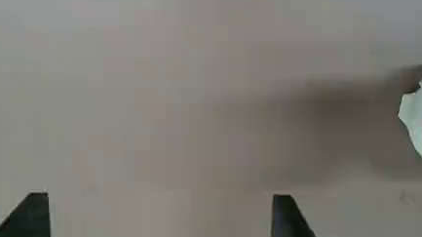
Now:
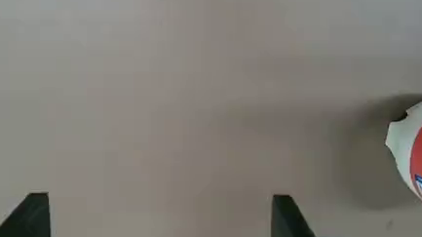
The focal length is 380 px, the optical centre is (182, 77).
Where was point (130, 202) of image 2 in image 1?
[143, 178]
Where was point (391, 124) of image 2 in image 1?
[404, 96]
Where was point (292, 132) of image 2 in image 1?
[305, 106]
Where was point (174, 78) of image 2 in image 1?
[186, 54]
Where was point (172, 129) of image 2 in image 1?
[183, 105]
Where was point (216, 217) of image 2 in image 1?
[229, 192]
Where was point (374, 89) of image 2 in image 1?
[388, 61]
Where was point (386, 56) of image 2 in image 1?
[400, 27]
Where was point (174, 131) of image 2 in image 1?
[186, 107]
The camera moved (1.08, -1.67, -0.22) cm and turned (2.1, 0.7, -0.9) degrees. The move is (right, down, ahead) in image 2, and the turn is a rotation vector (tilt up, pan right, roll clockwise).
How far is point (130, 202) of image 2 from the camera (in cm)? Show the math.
Match in image 1: (143, 178)
Lens distortion: small
With the camera's turn undone = (143, 178) rotated by (-2.1, -0.7, 0.9) degrees = (136, 193)
Parallax in y = 193 − 202 = -9 px, too small to triangulate
Depth by eye ≈ 64.5 cm
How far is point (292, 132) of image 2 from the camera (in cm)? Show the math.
Match in image 1: (305, 106)
Lens distortion: small
With the camera's turn undone = (305, 106) rotated by (-2.1, -0.7, 0.9) degrees = (300, 122)
Parallax in y = 122 − 132 = -10 px
Pixels from centre = 122 − 77 = 45 px
Depth = (focal length × move down − pixels from centre × move ahead) ÷ parallax = (380 × (-1.67) − 45 × (-0.22)) ÷ (-10) = (-634.6 − (-9.9)) ÷ (-10) = -624.7 ÷ (-10) = 62.5 cm
